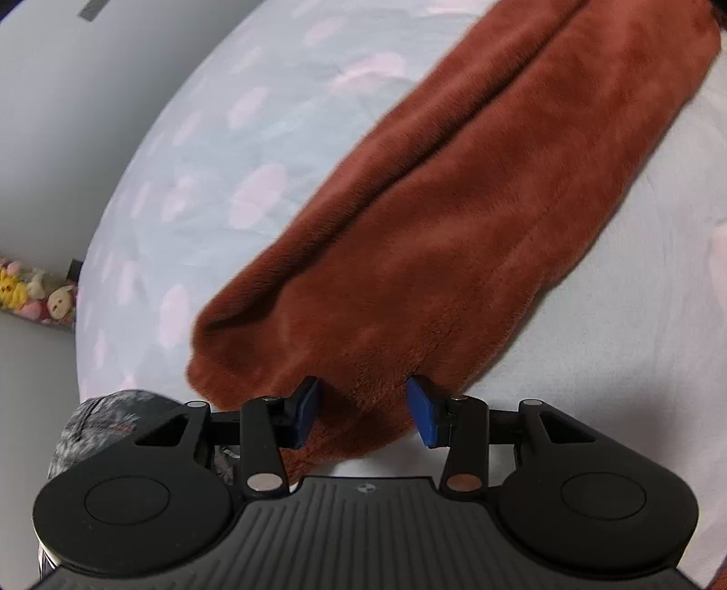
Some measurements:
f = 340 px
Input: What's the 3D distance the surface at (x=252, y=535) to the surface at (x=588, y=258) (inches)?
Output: 6.2 inches or so.
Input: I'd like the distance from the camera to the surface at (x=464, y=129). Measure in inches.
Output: It's 5.8 inches away.
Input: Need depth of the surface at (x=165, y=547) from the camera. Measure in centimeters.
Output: 3.7 centimeters, roughly.
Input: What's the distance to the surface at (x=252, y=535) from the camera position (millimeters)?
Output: Estimated at 47 millimeters.
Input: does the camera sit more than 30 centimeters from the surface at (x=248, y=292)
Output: No.
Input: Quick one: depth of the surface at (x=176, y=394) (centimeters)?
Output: Depth: 24.9 centimeters.
